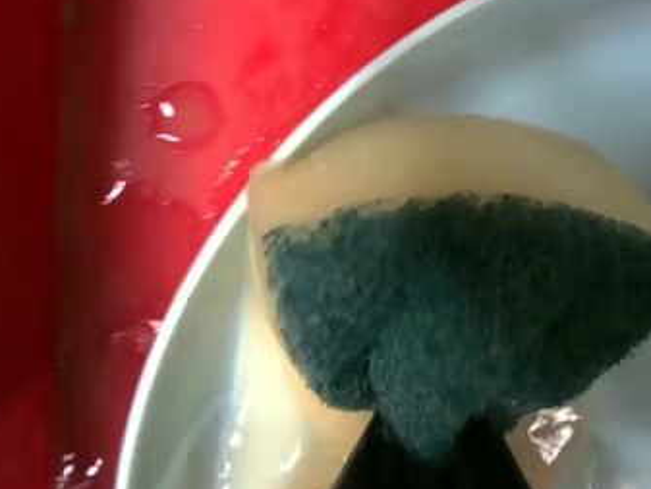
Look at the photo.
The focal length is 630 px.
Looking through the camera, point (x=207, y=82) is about 95 mm away.
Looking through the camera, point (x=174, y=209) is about 99 mm away.
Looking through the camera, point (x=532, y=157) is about 92 mm away.
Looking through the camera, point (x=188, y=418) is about 102 mm away.
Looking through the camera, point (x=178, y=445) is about 103 mm away.
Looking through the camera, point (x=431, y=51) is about 89 mm away.
